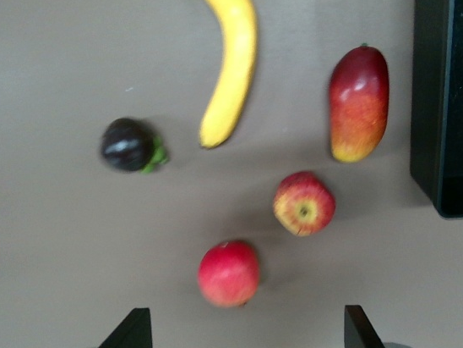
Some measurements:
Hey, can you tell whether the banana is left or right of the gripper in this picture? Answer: left
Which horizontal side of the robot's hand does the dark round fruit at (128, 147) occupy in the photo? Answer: left
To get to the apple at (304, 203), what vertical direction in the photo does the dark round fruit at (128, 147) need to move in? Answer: down
